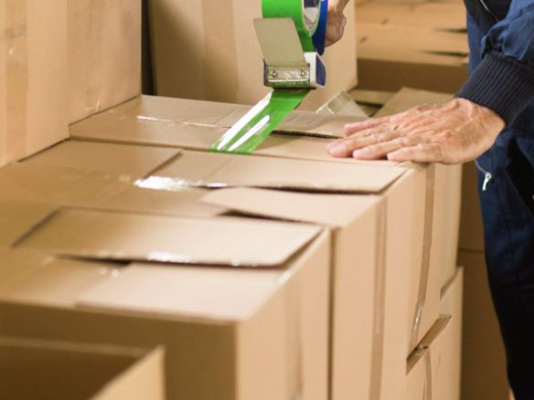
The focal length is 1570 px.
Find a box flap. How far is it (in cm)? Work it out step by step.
Pixel: (168, 239)
Opposite edges: (28, 234), (308, 242)
Size in the image = sqrt((308 - 28)**2 + (242 - 234)**2) = 280 px
True size ~ 26.0 cm
Distance = focal length * true size / size in the image = 1570 * 26.0 / 280 = 145.8 cm
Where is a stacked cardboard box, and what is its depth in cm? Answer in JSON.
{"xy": [223, 3], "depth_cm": 209.3}
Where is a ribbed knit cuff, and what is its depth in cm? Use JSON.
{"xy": [502, 86], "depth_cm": 171.1}
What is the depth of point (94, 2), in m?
1.842
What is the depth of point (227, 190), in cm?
157.0
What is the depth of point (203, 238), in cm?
145.7
